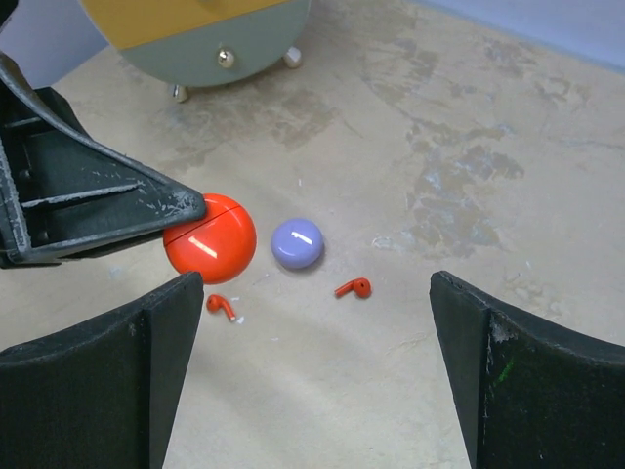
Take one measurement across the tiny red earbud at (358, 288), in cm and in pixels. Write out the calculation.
Actual span ≈ 2.9 cm
Edges: (339, 288), (371, 288)
Span in the image = 371 − 339 = 32 px
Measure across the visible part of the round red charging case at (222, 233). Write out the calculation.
Actual span ≈ 4.7 cm
Edges: (180, 272), (246, 212)
Span in the image = √((246 − 180)² + (272 − 212)²) = 89 px
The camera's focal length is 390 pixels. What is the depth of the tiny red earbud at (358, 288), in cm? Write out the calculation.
Distance from the camera = focal length × actual span / span in the image = 390 × 2.9 / 32 = 35.3 cm
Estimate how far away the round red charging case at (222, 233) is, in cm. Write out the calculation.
Distance from the camera = focal length × actual span / span in the image = 390 × 4.7 / 89 = 20.6 cm
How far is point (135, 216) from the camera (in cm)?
19.0
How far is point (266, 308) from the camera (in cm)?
35.3
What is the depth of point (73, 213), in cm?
18.5
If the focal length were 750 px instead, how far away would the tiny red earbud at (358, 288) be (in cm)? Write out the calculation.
Distance from the camera = focal length × actual span / span in the image = 750 × 2.9 / 32 = 68.0 cm
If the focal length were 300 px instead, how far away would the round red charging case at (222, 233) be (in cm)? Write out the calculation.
Distance from the camera = focal length × actual span / span in the image = 300 × 4.7 / 89 = 15.8 cm
